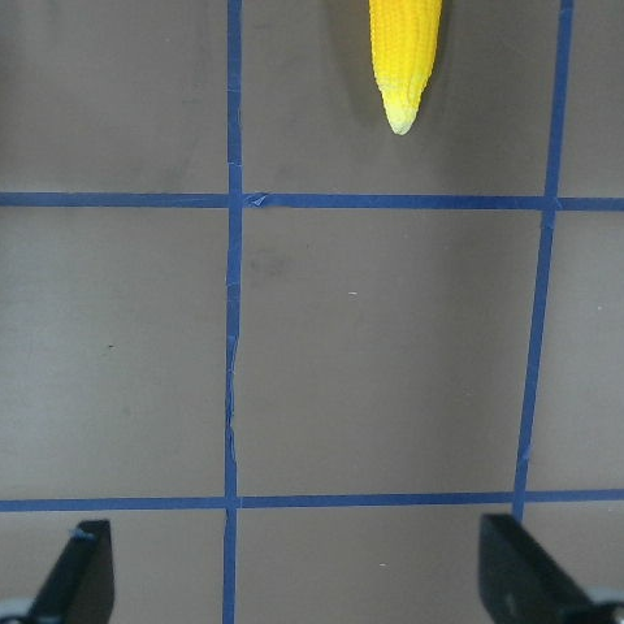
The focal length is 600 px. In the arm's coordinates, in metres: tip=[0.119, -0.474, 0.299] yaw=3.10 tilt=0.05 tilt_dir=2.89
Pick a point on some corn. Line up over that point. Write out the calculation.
Corn: at (404, 25)
Where the gripper would land: (243, 340)
Gap right in the image ~ 0.106 m
Gap up in the image ~ 0.210 m
Image right, in the arm's axes = (cos(yaw), sin(yaw)) = (cos(3.10), sin(3.10)) = (-0.999, 0.042)
Image up, in the arm's axes = (-sin(yaw), cos(yaw)) = (-0.042, -0.999)
Move = gap right * image right + gap up * image up = 0.106 * (-0.999, 0.042) + 0.210 * (-0.042, -0.999) = (-0.115, -0.205) m
Target = tip + move = (0.119, -0.474) + (-0.115, -0.205) = (0.004, -0.679) m
Length of the move = sqrt((-0.115)**2 + (-0.205)**2) = 0.235 m
Already lined up (within 0.02 m)? 0.235 >= 0.02, so no
